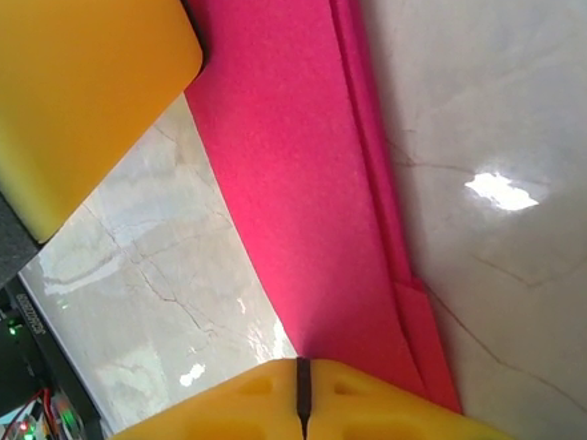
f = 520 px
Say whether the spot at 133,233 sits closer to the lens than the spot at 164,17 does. No
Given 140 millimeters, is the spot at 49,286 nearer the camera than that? No
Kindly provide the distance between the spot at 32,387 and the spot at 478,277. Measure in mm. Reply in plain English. Best guess: 374 millimeters.
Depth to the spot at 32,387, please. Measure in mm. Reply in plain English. Depth: 360 millimeters.
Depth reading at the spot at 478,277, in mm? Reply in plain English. 61 millimeters from the camera.
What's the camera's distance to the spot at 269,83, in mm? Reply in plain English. The camera is 74 millimeters from the spot at 269,83.
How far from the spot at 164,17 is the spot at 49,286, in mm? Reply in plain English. Looks like 258 millimeters.
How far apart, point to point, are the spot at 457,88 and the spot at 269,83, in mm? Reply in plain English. It comes to 29 millimeters.
